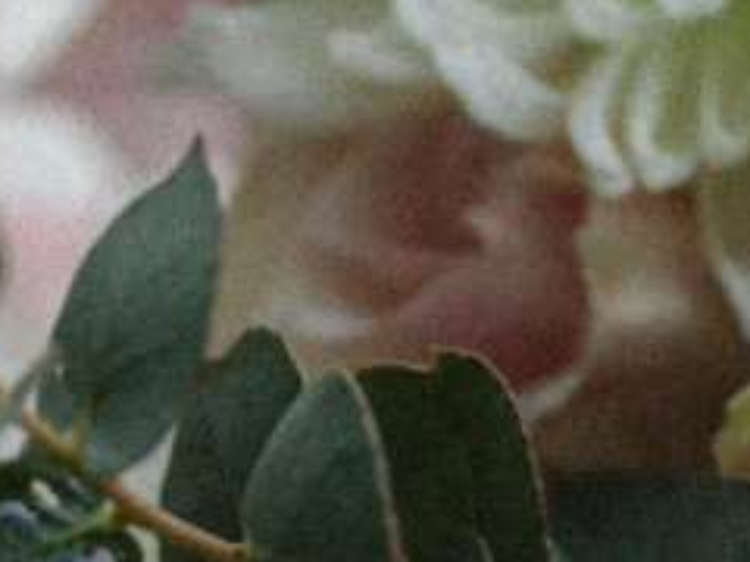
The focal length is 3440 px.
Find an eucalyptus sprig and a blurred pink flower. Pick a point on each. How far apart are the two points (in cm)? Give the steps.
Eucalyptus sprig: pixel (304, 551), depth ≈ 28.9 cm
Blurred pink flower: pixel (492, 282), depth ≈ 36.1 cm
Difference in the image plane ≈ 3.3 cm
Depth difference = 36.1 - 28.9 = 7.2 cm
Total distance = sqrt(difference in the image plane^2 + depth difference^2) = sqrt(3.3^2 + 7.2^2) = 7.9 cm
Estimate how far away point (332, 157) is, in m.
0.375
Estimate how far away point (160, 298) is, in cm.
30.6
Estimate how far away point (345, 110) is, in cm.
36.4
